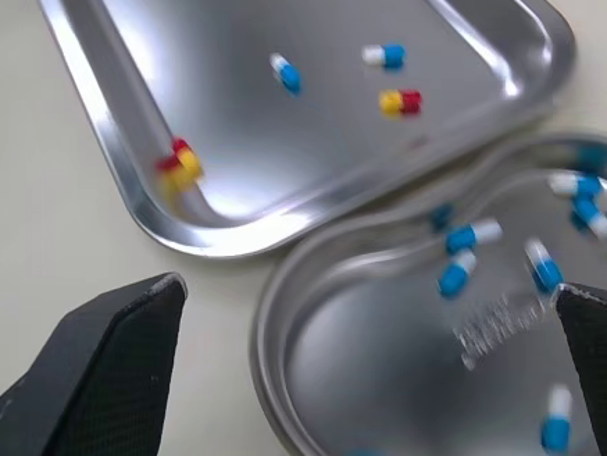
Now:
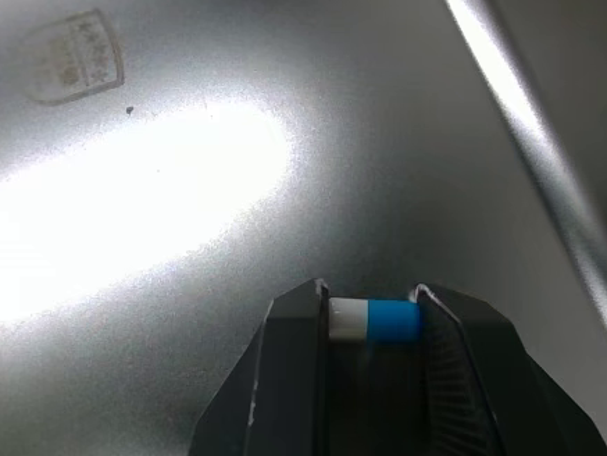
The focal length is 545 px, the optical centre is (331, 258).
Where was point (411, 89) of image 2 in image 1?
out of view
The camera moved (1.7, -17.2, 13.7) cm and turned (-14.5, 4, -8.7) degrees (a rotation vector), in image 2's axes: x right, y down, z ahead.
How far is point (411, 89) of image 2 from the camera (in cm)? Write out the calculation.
Same point in image 1: out of view, so can't triangulate
Estimated depth ≈ 11.7 cm
